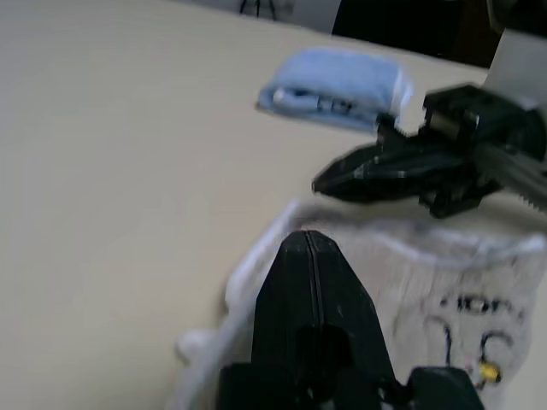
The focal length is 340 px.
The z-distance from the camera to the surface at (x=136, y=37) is 573 millimeters.
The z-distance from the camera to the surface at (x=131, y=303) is 195 millimeters.
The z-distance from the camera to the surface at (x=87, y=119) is 351 millimeters.
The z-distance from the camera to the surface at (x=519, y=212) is 288 millimeters.
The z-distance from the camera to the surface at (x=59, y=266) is 211 millimeters.
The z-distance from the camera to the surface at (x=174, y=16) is 696 millimeters.
